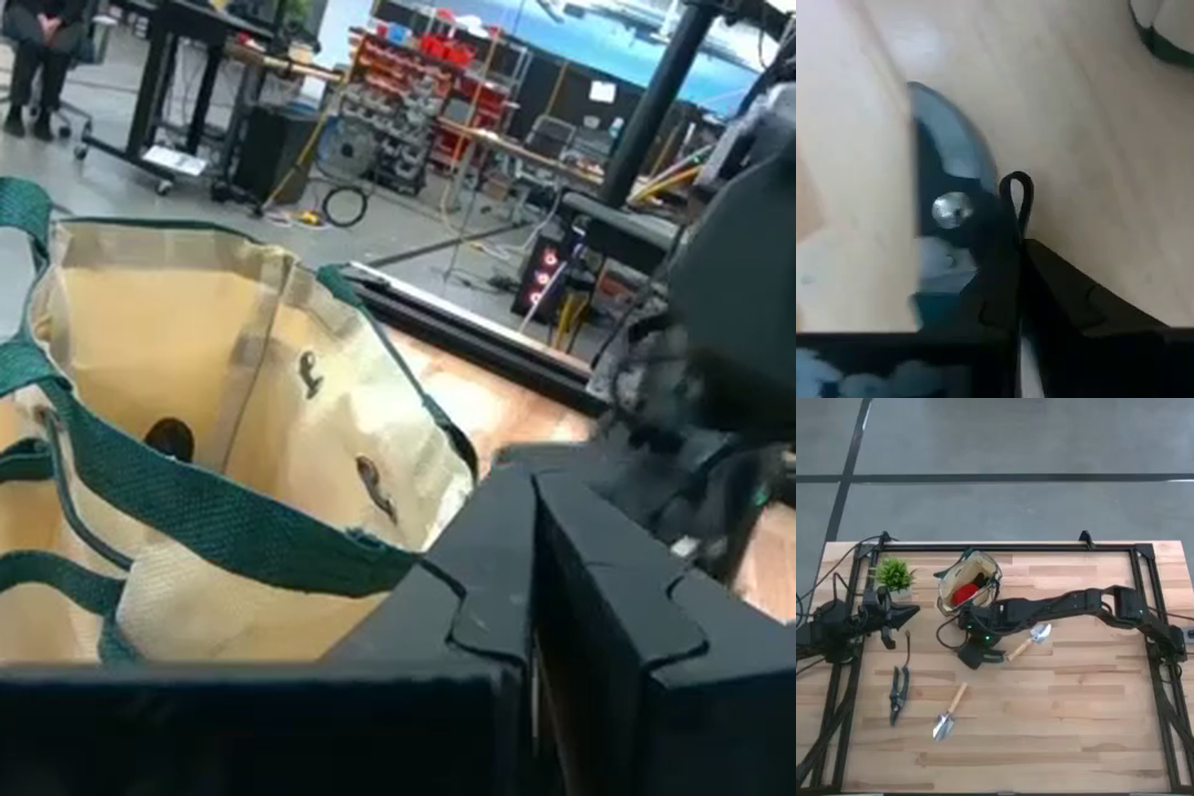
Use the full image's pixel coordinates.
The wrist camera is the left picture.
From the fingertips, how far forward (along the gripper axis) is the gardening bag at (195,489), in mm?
Along where the gripper points, the separation between its tips and the gardening bag at (195,489) is 57mm.
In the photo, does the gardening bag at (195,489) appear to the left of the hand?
yes
